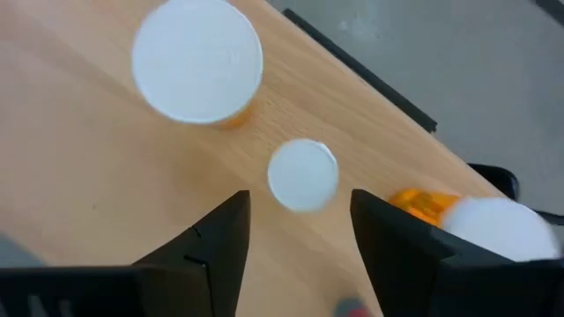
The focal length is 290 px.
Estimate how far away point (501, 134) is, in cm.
115.1
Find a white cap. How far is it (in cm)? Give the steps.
Position in the image: (302, 166)
Edges: (303, 139), (303, 211)
Size in the image = 211 - 139 = 72 px
Physical size ≈ 2.7 cm
Distance = focal length × physical size / size in the image = 290 × 2.7 / 72 = 10.9 cm
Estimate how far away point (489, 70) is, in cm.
114.6
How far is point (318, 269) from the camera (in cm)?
17.0
